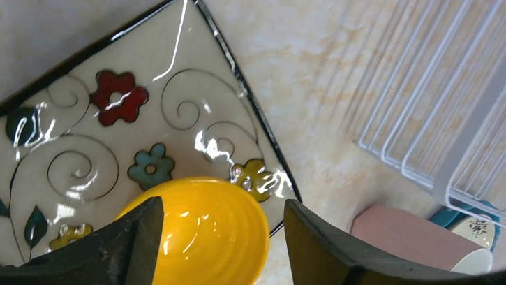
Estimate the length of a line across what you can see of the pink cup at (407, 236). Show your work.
Actual size ≈ 10.7 cm
Endpoints: (358, 215), (461, 259)
Apparent size = sqrt((461 - 358)^2 + (259 - 215)^2) = 112 px
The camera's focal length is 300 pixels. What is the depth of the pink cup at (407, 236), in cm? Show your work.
Distance = focal length * actual size / apparent size = 300 * 10.7 / 112 = 28.7 cm
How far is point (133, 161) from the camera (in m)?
0.222
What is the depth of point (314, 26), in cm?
25.3
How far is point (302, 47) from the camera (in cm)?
25.5
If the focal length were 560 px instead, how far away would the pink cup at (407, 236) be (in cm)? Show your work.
Distance = focal length * actual size / apparent size = 560 * 10.7 / 112 = 53.5 cm
